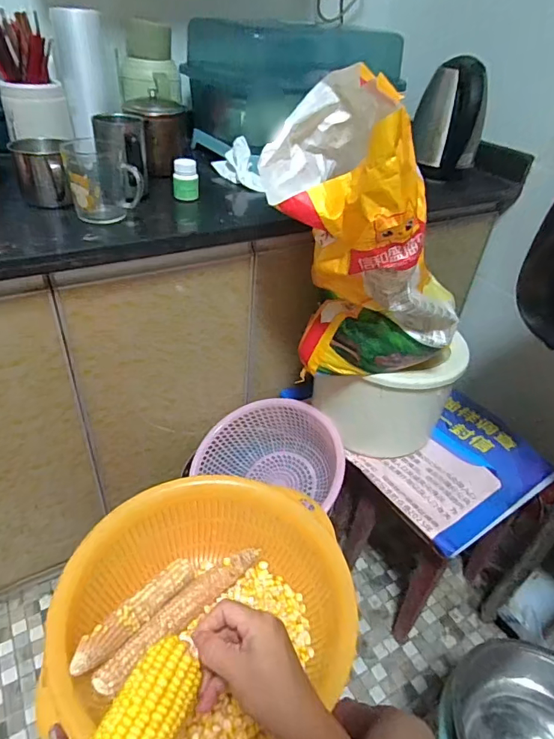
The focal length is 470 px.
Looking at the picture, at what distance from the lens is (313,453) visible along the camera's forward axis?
1007 millimetres

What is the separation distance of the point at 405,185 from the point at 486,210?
0.711m

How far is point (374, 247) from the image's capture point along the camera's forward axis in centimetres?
59.8

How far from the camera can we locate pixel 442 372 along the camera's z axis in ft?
2.719

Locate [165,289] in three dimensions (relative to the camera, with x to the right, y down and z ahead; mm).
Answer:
(-195, -139, 822)

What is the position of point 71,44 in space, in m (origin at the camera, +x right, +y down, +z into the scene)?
(-0.363, -0.574, 0.831)

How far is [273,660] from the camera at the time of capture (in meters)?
0.357

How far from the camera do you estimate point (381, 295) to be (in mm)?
678

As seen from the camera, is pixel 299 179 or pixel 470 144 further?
pixel 470 144

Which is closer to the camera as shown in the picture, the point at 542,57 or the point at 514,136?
the point at 542,57

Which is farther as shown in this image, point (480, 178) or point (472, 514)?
point (480, 178)

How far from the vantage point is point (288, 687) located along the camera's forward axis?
0.349 metres

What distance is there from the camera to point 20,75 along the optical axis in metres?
0.807

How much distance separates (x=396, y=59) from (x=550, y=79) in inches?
12.65

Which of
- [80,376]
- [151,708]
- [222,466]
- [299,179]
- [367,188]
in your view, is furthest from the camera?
[222,466]

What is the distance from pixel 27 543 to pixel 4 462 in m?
0.300

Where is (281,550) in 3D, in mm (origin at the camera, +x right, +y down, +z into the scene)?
(6, 236, 614)

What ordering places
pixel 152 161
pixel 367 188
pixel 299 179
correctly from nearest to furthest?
1. pixel 367 188
2. pixel 299 179
3. pixel 152 161

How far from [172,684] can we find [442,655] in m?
0.907

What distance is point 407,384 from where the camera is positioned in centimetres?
82.0

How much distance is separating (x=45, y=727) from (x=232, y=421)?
2.185 ft

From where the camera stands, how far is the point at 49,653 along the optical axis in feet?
1.434

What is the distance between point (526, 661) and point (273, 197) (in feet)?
2.752
